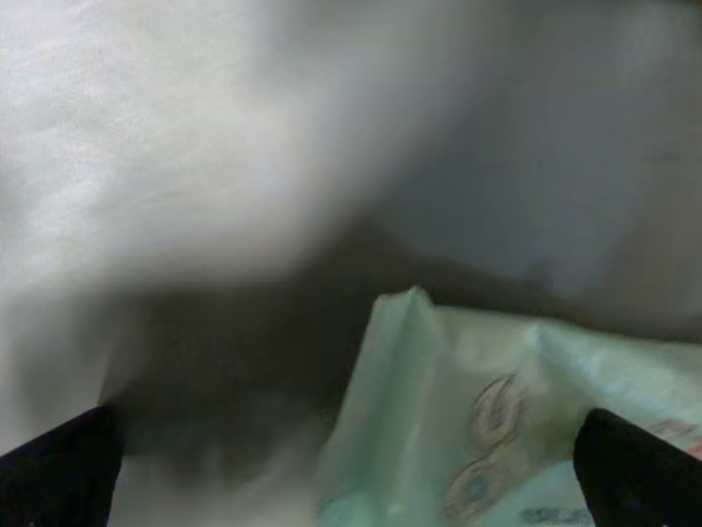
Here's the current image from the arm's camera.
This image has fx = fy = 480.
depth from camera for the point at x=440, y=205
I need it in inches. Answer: 3.6 inches
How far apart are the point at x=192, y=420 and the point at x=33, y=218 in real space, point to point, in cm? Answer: 4.8 centimetres
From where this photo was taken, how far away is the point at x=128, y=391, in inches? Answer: 3.6 inches
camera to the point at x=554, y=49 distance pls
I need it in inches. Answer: 3.4 inches
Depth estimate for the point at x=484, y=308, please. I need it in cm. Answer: 10.2 centimetres
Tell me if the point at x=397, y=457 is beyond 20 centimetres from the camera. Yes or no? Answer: no
